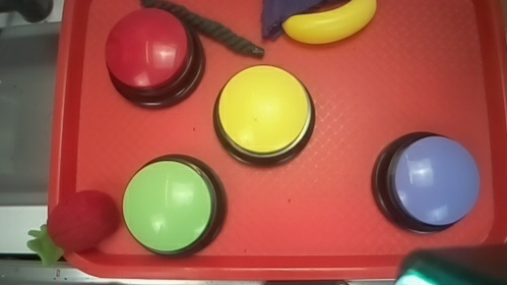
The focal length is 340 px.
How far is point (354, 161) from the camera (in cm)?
29.4
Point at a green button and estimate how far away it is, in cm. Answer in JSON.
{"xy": [168, 204], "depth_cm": 25.3}
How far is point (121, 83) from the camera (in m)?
0.272
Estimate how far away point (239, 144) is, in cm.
26.1
